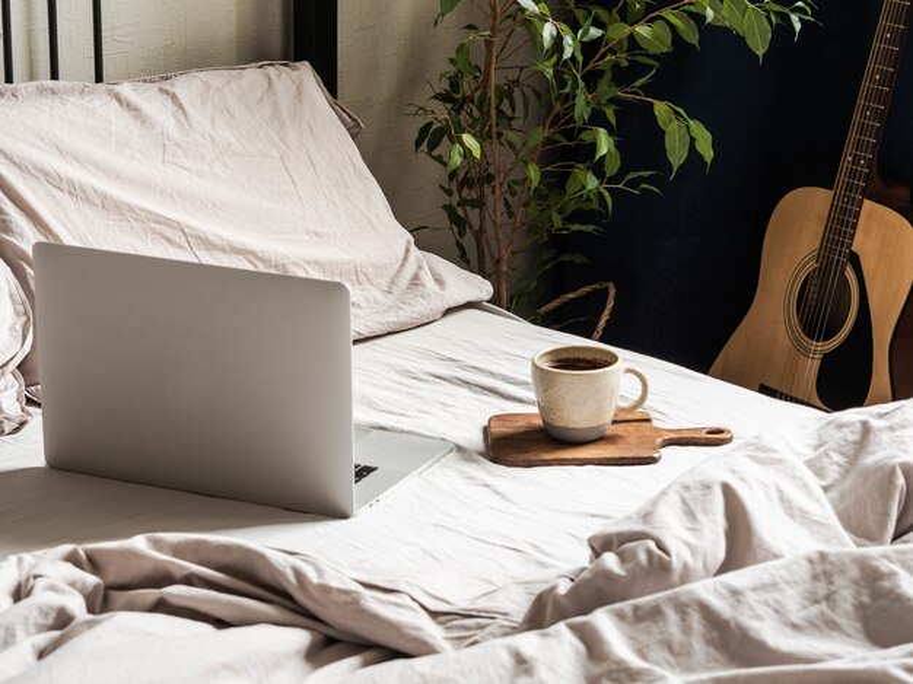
What length does the silver laptop at [207, 384] have?
(1) 0.39 m
(2) 0.70 m
1
Looking at the picture, what's the actual width of the guitar soundhole at [823, 306]?
(1) 0.10 m
(2) 0.19 m
1
How much length does the cutting board handle at [694, 436] have?
(1) 0.07 m
(2) 0.04 m
1
Judging by the image, how wide do you think the white ceramic mug at [581, 390] is?
(1) 0.23 m
(2) 0.06 m
(3) 0.11 m
3
Give the true size of the wooden serving board at [605, 451] along its longest axis.
(1) 0.25 m
(2) 0.13 m
1
Find the depth of the guitar soundhole at [823, 306].
(1) 6.28 m
(2) 2.87 m
2
